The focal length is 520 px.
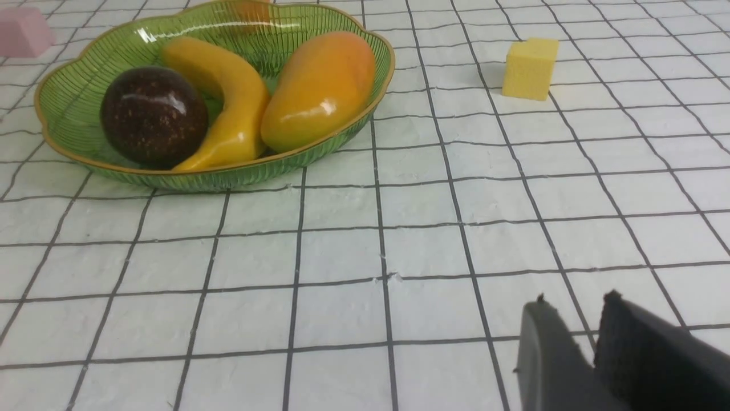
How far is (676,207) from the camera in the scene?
1.021 ft

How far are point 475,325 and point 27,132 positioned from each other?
36.1 cm

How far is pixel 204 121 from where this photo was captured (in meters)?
0.339

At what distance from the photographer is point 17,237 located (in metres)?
0.310

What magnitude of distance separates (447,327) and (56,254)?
22.6 cm

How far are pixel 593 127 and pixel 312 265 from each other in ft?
0.749

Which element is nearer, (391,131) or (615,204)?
(615,204)

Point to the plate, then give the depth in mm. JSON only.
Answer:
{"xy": [69, 109], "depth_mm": 366}

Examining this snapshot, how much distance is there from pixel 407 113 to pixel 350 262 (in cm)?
15.5

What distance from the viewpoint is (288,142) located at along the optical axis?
1.074ft

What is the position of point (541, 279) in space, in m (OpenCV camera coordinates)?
(0.088, 0.034, 0.275)

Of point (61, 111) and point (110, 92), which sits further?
point (61, 111)

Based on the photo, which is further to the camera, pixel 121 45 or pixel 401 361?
pixel 121 45

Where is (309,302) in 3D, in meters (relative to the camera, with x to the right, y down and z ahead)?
(-0.034, 0.045, 0.269)

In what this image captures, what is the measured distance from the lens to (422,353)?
0.245 meters

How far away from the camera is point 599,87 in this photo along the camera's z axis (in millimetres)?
414

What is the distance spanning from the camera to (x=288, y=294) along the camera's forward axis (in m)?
0.273

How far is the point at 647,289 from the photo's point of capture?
268mm
